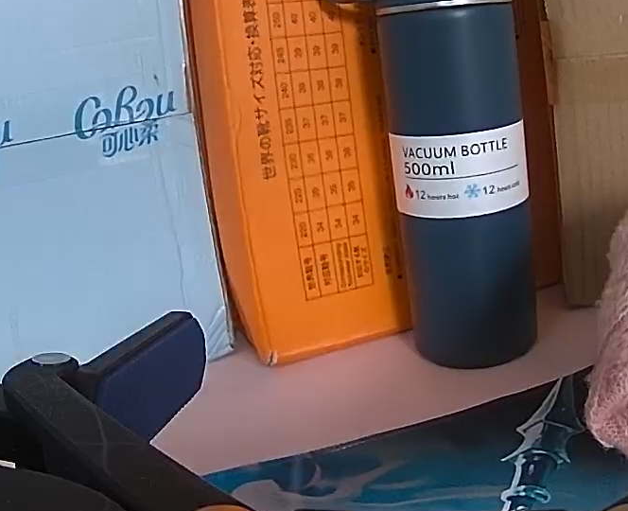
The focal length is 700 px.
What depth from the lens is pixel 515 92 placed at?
0.987 feet

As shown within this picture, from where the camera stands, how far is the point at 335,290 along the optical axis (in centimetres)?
36.4

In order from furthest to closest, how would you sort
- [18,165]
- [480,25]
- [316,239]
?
1. [316,239]
2. [18,165]
3. [480,25]

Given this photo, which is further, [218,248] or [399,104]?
[218,248]

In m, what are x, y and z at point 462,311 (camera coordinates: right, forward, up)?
(0.068, 0.324, -0.027)

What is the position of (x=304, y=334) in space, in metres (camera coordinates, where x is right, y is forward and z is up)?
(-0.006, 0.364, -0.041)

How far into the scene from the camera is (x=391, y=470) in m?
0.257

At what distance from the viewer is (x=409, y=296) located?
0.349 meters

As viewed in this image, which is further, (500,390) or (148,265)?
(148,265)

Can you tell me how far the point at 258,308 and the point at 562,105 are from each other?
0.599 ft

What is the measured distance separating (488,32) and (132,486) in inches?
10.36

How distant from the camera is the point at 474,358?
32.8 cm

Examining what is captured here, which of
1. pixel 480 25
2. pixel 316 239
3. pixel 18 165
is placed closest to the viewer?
pixel 480 25

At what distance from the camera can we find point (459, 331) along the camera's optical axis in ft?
1.073

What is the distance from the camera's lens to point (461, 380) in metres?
0.320

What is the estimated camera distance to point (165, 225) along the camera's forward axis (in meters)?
0.353

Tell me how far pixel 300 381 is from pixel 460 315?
3.33 inches

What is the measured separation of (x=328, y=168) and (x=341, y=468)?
0.152m

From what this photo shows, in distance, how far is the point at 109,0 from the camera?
31.8 cm

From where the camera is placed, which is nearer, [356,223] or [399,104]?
[399,104]

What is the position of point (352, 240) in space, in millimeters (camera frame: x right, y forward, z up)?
(19, 362, 8)

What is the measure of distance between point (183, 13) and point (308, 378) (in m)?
0.190

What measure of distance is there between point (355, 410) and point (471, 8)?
0.597ft
